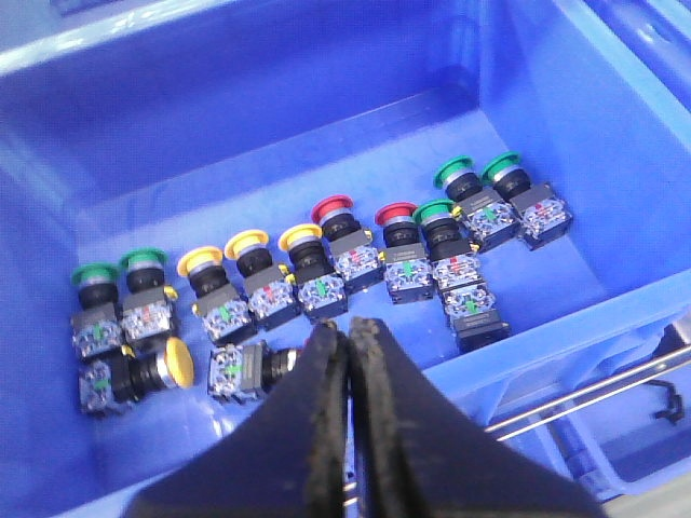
If you stretched a string from the spot at pixel (263, 174) straight to the spot at pixel (454, 55), how long would it be?
A. 21.1 cm
B. 12.2 cm
Answer: A.
what is distance of the spot at pixel (230, 360) to the camera
A. 25.9 cm
B. 38.3 cm
Answer: B.
How far does the spot at pixel (538, 165) lie from the point of view of this shot?
A. 27.5 cm
B. 43.8 cm
Answer: B.
dist the spot at pixel (39, 91) to the spot at pixel (56, 177)?
A. 9.1 cm
B. 4.8 cm
C. 17.3 cm
Answer: A.
Please report the distance between the lens and the spot at pixel (454, 55).
A. 49.9 cm
B. 108.1 cm
C. 23.1 cm
Answer: A.
Is it the spot at pixel (56, 177) or the spot at pixel (39, 91) that's farther from the camera?
A. the spot at pixel (56, 177)
B. the spot at pixel (39, 91)
Answer: A.
distance camera the spot at pixel (263, 174)
A. 14.1 cm
B. 7.5 cm
C. 50.1 cm
D. 26.6 cm
Answer: C.
